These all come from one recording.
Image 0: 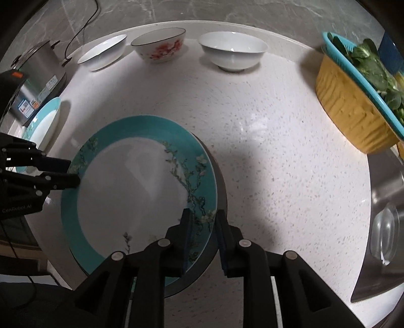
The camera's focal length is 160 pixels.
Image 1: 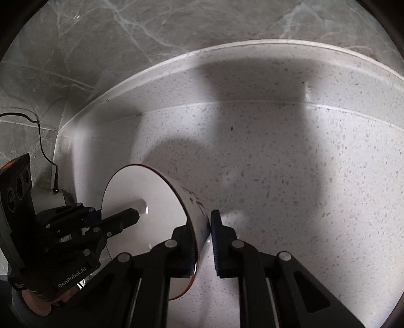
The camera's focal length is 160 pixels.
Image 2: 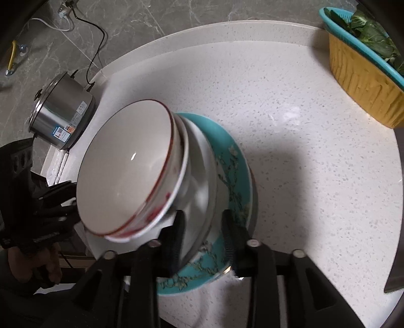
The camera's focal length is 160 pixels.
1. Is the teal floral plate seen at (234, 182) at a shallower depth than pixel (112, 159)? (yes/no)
Yes.
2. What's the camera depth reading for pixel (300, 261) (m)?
0.06
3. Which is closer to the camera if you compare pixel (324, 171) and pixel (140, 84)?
pixel (324, 171)
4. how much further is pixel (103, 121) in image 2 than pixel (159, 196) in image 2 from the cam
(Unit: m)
0.23
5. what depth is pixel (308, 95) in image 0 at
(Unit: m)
0.18
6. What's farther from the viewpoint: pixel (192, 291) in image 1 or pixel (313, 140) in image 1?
pixel (192, 291) in image 1
